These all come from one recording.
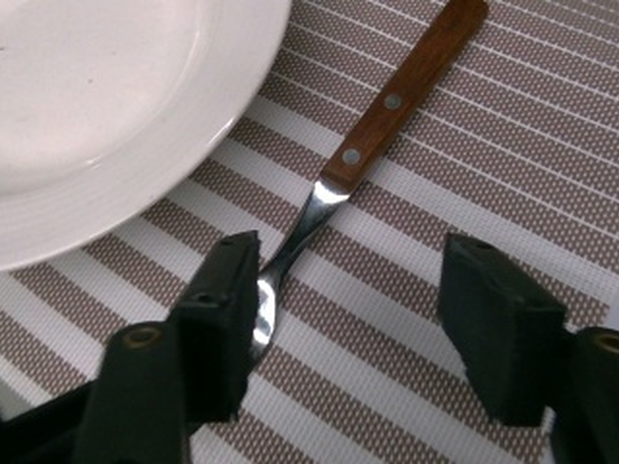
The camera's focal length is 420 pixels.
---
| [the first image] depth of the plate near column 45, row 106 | 7 inches. |
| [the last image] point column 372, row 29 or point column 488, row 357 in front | Point column 488, row 357. |
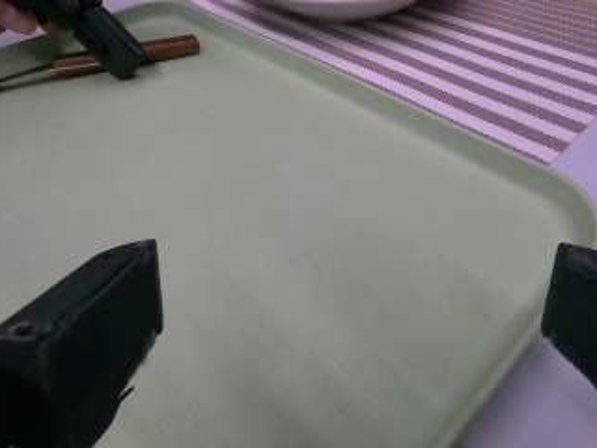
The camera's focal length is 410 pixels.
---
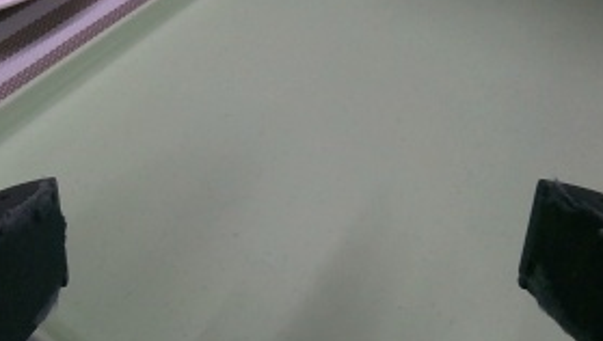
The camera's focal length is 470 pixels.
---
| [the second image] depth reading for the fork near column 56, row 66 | 11 inches. |
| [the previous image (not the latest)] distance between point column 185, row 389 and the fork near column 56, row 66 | 10 inches. |
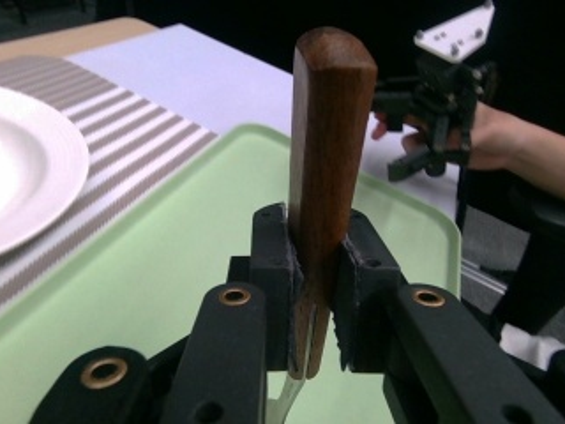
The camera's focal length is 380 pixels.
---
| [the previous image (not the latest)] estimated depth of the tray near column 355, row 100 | 8 inches. |
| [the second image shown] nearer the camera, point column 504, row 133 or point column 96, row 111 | Point column 504, row 133. |
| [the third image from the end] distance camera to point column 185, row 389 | 5 inches. |
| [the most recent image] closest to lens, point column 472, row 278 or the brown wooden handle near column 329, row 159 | The brown wooden handle near column 329, row 159. |
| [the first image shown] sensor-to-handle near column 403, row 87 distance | 6 inches. |
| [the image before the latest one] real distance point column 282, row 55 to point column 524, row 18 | 6 inches. |
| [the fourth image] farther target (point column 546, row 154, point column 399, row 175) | Point column 546, row 154. |
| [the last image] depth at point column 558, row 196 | 17 inches. |
